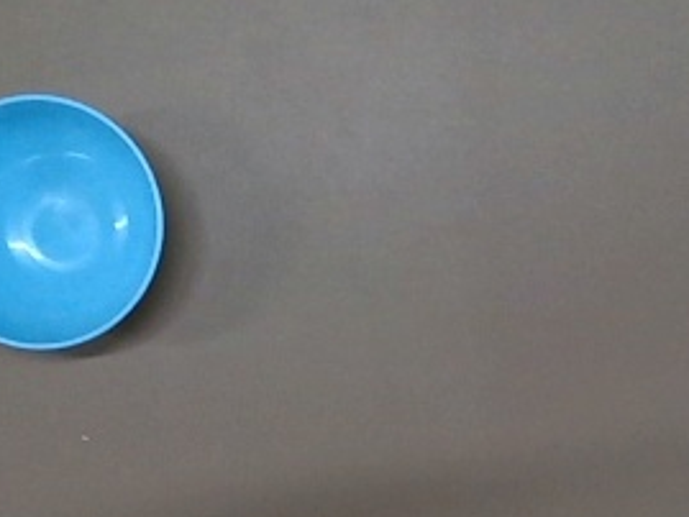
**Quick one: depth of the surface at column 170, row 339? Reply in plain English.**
I'd estimate 577 mm.

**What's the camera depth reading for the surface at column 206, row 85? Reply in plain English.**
Maybe 579 mm.

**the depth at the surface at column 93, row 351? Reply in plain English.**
The surface at column 93, row 351 sits about 578 mm away.

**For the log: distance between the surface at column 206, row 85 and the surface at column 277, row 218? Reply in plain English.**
~86 mm

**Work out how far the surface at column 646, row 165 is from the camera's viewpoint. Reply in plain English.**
Approximately 573 mm.

